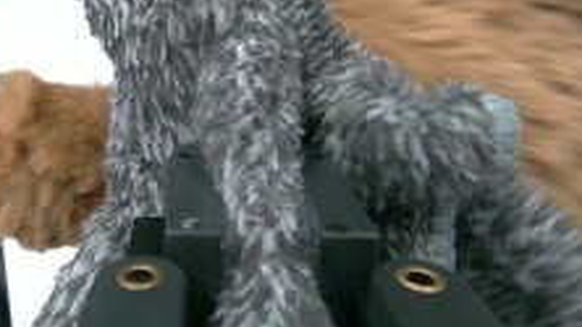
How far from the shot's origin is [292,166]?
0.282 feet

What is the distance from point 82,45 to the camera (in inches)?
11.56

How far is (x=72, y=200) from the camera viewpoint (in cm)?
17.1

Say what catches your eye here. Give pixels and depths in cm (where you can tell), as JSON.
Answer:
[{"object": "grey cloth", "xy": [211, 1], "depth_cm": 10.4}, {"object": "bear", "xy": [580, 92]}]

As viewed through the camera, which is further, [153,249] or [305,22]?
[305,22]

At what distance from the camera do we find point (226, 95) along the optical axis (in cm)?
9.2

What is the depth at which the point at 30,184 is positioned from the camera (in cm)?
16.5

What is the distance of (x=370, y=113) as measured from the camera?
97 mm

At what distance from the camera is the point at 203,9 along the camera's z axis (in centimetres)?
10.3

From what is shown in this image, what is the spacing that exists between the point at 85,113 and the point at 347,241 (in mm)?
124

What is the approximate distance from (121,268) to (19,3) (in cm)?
29.9

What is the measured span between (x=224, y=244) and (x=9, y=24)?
0.285 m

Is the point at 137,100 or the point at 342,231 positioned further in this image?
the point at 137,100

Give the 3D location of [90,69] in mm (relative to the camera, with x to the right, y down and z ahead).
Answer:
(-105, -49, 284)

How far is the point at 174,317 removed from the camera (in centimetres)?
6.2

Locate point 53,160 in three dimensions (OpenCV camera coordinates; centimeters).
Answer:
(-7.2, -0.1, 16.5)

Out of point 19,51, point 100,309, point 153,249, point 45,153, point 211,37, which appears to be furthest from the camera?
point 19,51
